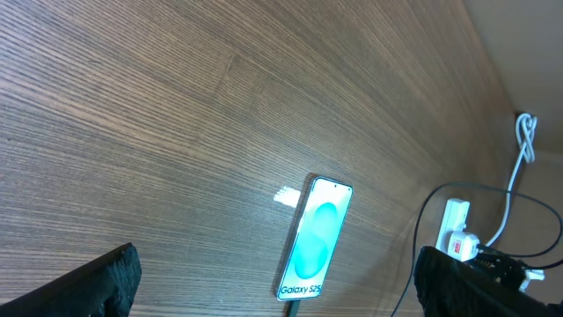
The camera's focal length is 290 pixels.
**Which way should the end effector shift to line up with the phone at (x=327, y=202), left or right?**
Right.

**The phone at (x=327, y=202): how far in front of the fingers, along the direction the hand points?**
Approximately 20.5 centimetres.

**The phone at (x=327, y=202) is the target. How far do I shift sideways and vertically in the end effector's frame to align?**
5.3 centimetres right and 11.8 centimetres down.

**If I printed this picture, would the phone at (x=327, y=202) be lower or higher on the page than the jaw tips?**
Higher.

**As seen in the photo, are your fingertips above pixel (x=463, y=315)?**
Yes.

